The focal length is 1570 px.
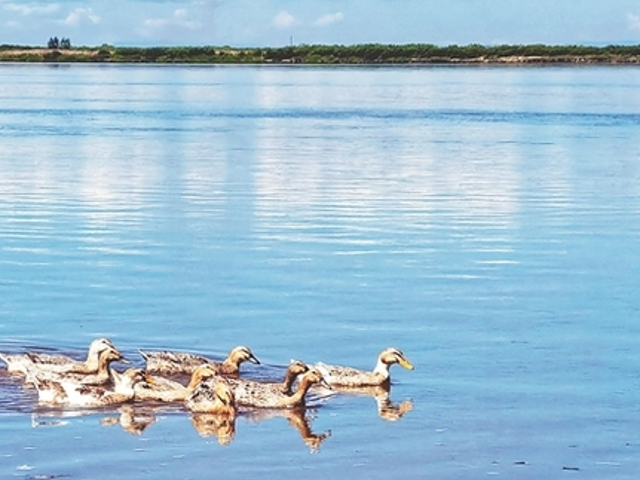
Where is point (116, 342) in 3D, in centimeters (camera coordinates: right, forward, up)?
(-240, 1845, -121)

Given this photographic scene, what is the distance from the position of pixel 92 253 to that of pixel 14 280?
110 inches

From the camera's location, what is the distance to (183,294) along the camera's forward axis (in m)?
21.6

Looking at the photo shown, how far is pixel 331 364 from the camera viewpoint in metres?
17.4

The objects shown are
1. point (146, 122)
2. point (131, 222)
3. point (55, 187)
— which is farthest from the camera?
point (146, 122)

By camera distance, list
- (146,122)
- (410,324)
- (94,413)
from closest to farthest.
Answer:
1. (94,413)
2. (410,324)
3. (146,122)

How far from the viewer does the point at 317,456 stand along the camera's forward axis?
1358 centimetres

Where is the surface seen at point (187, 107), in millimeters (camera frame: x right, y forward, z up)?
(-6729, 79641, 6730)

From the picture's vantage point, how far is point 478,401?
51.1 feet

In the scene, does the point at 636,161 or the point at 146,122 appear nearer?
the point at 636,161

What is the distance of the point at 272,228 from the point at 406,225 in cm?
254

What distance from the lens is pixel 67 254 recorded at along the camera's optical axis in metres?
25.1

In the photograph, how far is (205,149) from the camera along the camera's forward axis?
1904 inches

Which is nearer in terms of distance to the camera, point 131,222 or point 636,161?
point 131,222

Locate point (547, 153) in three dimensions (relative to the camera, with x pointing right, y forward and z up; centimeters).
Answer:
(689, 4776, 261)

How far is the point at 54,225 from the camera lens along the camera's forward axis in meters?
29.1

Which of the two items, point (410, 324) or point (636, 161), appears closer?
point (410, 324)

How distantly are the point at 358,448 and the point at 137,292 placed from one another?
27.4ft

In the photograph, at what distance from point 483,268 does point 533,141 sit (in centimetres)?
3014

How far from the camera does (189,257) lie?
2495cm

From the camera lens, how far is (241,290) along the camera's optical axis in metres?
21.9

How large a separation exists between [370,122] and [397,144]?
14.7 metres

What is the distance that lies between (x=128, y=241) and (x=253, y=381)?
10617mm
